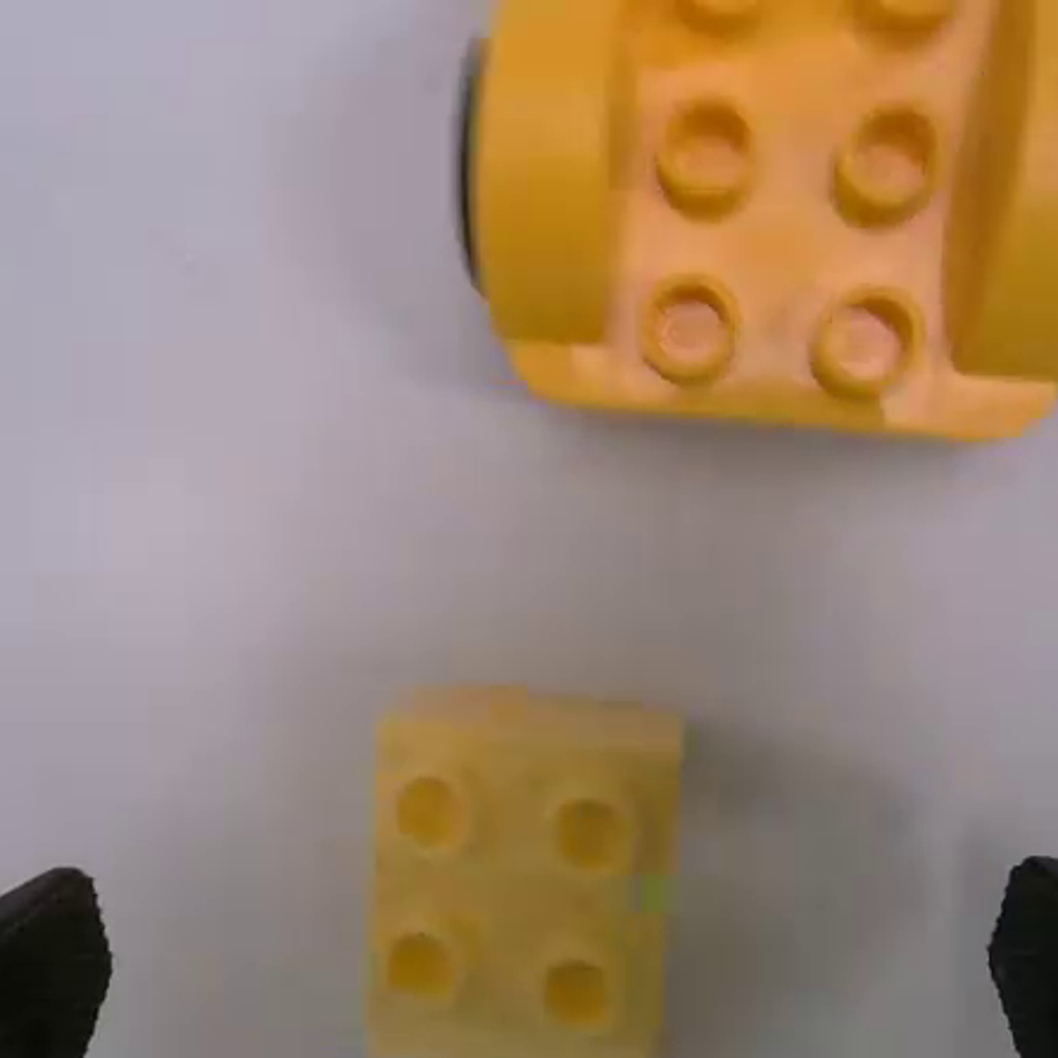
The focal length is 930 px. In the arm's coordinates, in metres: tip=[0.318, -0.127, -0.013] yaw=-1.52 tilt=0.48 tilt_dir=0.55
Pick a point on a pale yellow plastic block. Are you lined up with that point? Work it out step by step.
Pale yellow plastic block: at (524, 809)
Spot straight below the gripper: (553, 916)
Error right in the picture ≈ -0.002 m
Error up in the picture ≈ 0.011 m
Picture right, in the arm's axes = (cos(yaw), sin(yaw)) = (cos(-1.52), sin(-1.52)) = (0.051, -0.999)
Picture up, in the arm's axes = (-sin(yaw), cos(yaw)) = (0.999, 0.051)
Move = error right * picture right + error up * picture up = -0.002 * (0.051, -0.999) + 0.011 * (0.999, 0.051) = (0.011, 0.003) m
New position = tip + move = (0.318, -0.127) + (0.011, 0.003) = (0.329, -0.124) m
Length of the move = sqrt(0.011^2 + 0.003^2) = 0.011 m
Lined up (within 0.02 m)? 0.011 < 0.02, so yes
